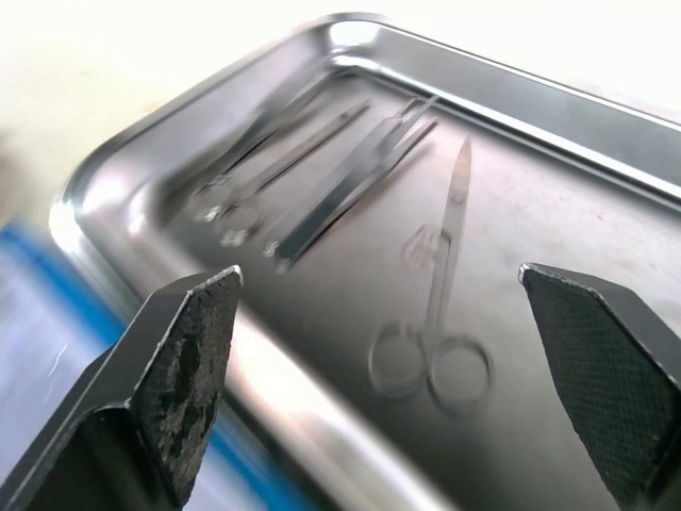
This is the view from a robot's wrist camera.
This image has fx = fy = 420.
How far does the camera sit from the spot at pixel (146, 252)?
0.18m

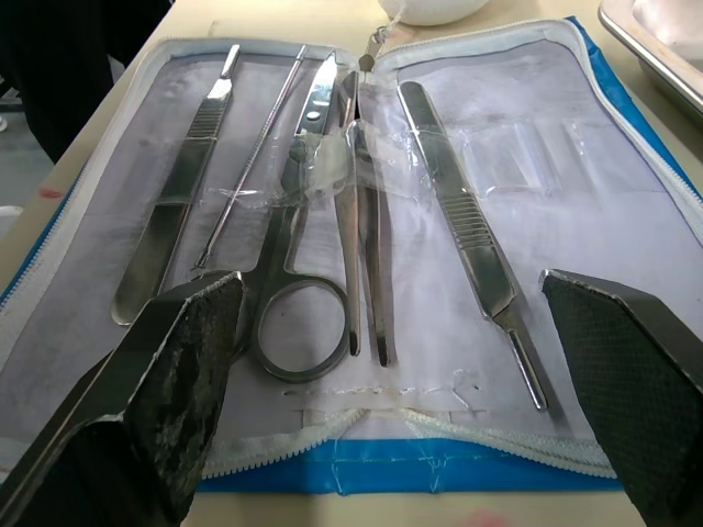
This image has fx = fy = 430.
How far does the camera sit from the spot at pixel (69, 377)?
0.09m

